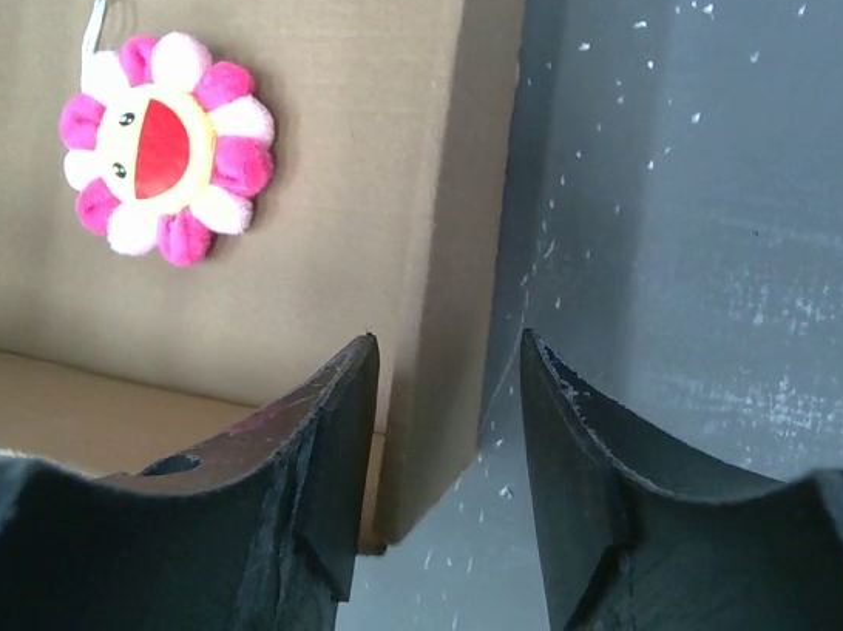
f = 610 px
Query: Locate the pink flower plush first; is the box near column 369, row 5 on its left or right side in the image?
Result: Right.
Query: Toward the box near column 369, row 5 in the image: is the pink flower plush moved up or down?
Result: Up.
